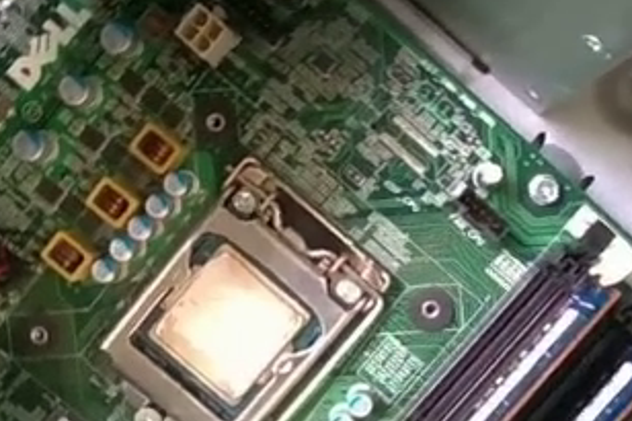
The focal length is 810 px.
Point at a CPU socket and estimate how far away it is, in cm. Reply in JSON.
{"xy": [267, 294], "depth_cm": 21.3}
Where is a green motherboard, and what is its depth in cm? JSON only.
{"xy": [181, 222], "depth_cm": 21.3}
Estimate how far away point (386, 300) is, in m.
0.22
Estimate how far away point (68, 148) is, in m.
0.21
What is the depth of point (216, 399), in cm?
21.8
